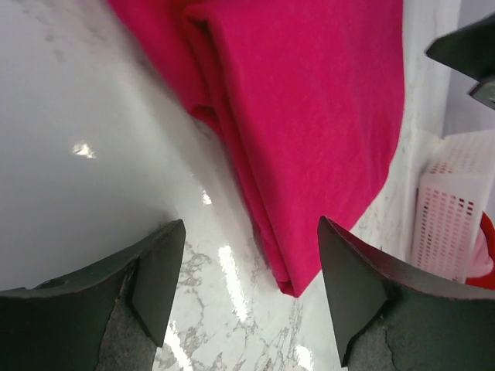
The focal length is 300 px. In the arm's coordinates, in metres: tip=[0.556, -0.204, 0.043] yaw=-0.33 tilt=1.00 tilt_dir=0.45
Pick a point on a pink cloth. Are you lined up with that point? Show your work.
Pink cloth: pixel (296, 80)
Going straight down, the gripper lands at: (211, 212)
Error right in the picture: about 0.031 m
Error up in the picture: about 0.069 m
Picture right, in the arm's axes = (cos(yaw), sin(yaw)) = (cos(-0.33), sin(-0.33)) = (0.946, -0.324)
Picture up, in the arm's axes = (-sin(yaw), cos(yaw)) = (0.324, 0.946)
Move = error right * picture right + error up * picture up = 0.031 * (0.946, -0.324) + 0.069 * (0.324, 0.946) = (0.052, 0.055) m
New position = tip + move = (0.556, -0.204) + (0.052, 0.055) = (0.608, -0.149) m
Distance to move = sqrt(0.052^2 + 0.055^2) = 0.076 m
Lined up (within 0.02 m)? 0.076 >= 0.02, so no
